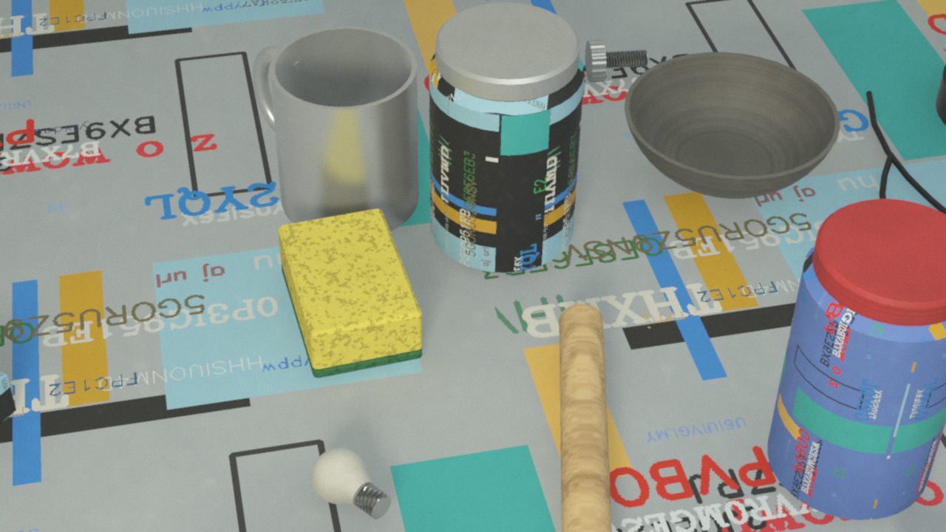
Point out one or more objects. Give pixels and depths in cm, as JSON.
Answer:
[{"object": "sponge", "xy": [349, 292], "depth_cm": 88.2}, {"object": "jar", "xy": [865, 363], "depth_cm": 73.3}]

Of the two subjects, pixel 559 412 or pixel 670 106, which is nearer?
pixel 559 412

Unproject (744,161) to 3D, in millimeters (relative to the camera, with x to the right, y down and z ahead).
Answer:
(176, -68, 1027)

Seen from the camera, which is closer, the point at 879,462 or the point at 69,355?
the point at 879,462

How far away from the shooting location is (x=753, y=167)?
1022mm

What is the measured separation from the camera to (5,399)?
2.783ft

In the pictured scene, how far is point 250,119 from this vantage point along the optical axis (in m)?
1.06

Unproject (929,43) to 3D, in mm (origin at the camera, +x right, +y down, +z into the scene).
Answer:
(329, -160, 1140)

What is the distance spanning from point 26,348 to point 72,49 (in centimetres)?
30.2

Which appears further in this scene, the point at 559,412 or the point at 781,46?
the point at 781,46

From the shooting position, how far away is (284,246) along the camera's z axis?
91.3 cm

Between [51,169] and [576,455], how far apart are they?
417 mm

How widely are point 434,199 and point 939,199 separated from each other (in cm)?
32.6

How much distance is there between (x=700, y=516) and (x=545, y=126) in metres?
0.23

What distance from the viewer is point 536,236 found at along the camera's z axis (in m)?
0.93

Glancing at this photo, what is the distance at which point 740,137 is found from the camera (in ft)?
3.43

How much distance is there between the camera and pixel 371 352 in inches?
34.61

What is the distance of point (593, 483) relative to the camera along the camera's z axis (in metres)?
0.79
